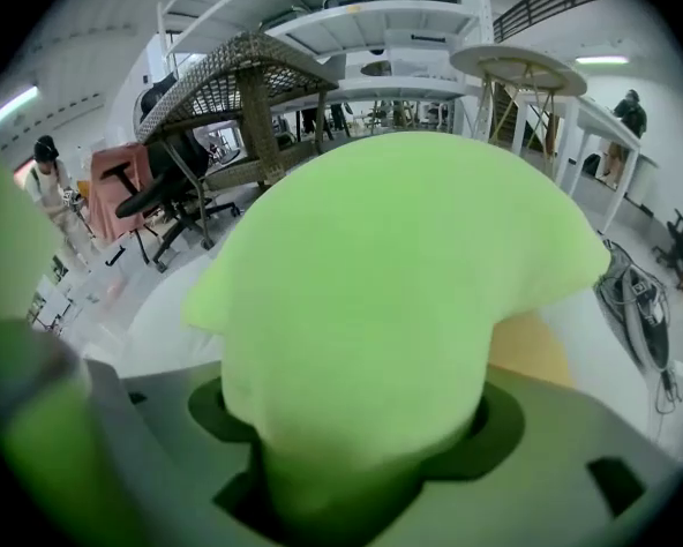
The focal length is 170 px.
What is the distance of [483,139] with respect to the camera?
576mm

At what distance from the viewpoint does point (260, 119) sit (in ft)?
1.13

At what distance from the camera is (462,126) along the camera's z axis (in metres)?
0.85

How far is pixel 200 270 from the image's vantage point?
36.2 cm

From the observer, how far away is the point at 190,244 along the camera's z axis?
97.6 centimetres

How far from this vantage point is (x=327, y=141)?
131.6cm
